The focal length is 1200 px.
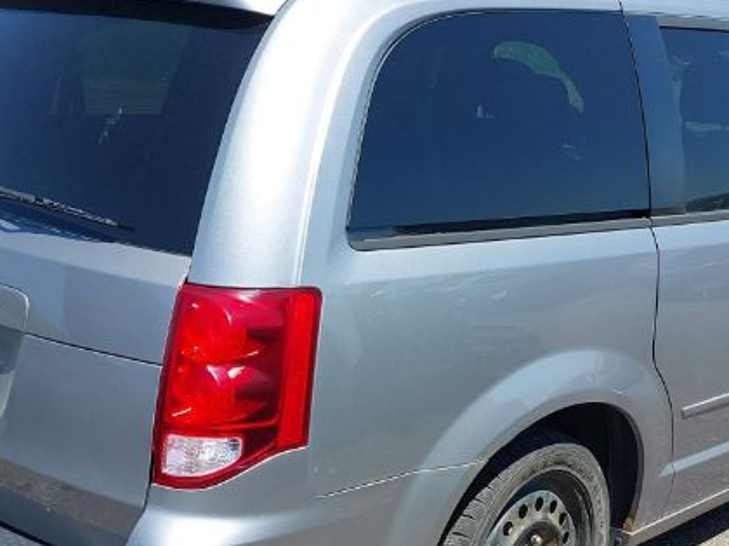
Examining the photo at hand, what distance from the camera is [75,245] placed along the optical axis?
8.94 ft

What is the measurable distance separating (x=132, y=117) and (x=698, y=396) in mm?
1939

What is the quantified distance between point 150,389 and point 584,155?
1429mm

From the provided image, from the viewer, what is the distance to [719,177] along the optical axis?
3758mm

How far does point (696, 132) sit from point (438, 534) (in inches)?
61.9

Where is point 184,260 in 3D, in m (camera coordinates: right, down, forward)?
(-0.38, -0.02, 2.58)

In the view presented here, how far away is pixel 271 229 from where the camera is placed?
2.58 m

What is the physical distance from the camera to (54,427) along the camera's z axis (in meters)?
2.71

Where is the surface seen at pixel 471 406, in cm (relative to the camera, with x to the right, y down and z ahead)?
(26, 33, 292)

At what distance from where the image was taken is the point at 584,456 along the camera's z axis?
132 inches

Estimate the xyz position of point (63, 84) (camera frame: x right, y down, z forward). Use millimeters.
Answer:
(-726, -456, 3026)

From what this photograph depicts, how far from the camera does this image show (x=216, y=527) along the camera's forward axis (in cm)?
255

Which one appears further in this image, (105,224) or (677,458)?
(677,458)

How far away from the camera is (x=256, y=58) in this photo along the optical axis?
2714 millimetres

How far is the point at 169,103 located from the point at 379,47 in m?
0.50

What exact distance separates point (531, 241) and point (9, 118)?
1.34 meters

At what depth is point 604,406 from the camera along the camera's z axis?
3.39 m

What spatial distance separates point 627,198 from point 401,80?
2.88ft

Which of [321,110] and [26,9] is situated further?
[26,9]

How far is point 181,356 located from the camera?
253 centimetres
